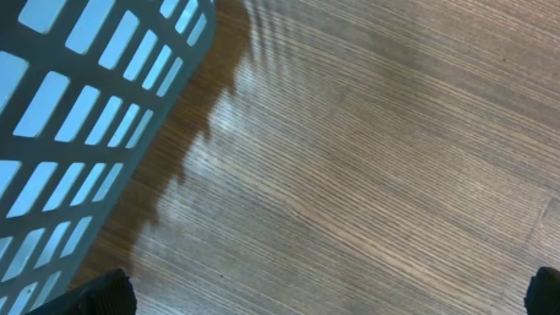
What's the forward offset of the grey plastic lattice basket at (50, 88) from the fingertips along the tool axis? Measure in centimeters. 6.9 cm
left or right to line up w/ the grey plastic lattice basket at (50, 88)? left
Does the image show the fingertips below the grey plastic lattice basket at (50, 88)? yes
